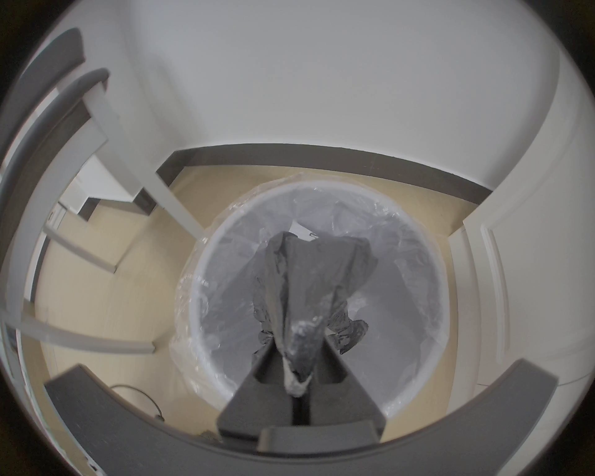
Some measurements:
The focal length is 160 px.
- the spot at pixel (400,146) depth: 38.6 cm.
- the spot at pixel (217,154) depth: 54.7 cm.
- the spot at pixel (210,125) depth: 44.2 cm.
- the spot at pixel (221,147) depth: 52.0 cm.
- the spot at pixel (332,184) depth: 16.7 cm.
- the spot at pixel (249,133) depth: 46.1 cm.
